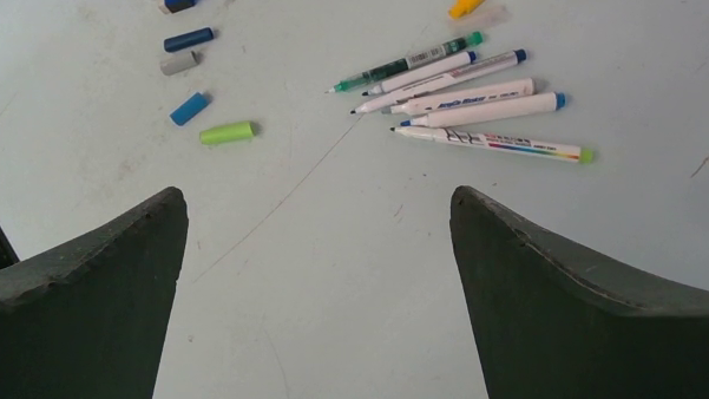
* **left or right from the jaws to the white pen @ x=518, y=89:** Right.
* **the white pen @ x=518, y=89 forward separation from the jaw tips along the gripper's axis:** 7 inches.
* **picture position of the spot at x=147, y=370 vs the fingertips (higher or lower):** Lower.
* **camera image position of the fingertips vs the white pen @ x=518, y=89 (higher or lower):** Lower.
